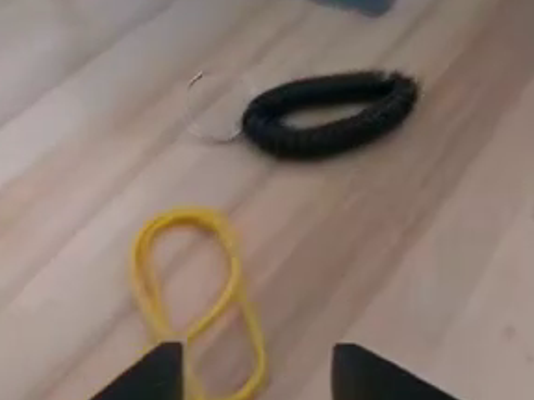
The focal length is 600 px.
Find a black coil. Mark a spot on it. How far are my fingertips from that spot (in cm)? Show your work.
Where the fingertips would meet: pixel (262, 375), depth ≈ 11.0 cm
Black coil: pixel (384, 89), depth ≈ 20.5 cm
Ahead = object depth − fingertip depth = 20.5 − 11.0 = 9.5 cm
Right of the fingertips ≈ 5.1 cm
Down from the fingertips ≈ -8.1 cm
Distance = √(ahead² + right² + down²) = √(9.5² + 5.1² + (-8.1)²) = 13.5 cm
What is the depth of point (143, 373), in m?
0.09
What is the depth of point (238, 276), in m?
0.17
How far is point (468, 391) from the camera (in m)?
0.14
